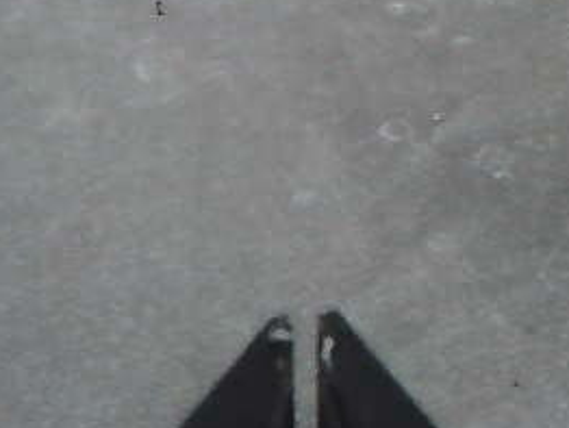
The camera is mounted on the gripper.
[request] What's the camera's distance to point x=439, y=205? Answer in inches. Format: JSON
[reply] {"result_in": 13.0}
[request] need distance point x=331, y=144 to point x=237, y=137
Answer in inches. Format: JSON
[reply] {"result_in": 1.4}
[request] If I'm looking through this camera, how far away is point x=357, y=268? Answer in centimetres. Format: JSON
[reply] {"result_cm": 31.1}
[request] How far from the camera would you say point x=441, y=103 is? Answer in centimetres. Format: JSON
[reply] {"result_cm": 37.4}
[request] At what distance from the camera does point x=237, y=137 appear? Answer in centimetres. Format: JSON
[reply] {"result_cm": 37.1}
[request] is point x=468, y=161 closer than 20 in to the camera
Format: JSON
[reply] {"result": true}
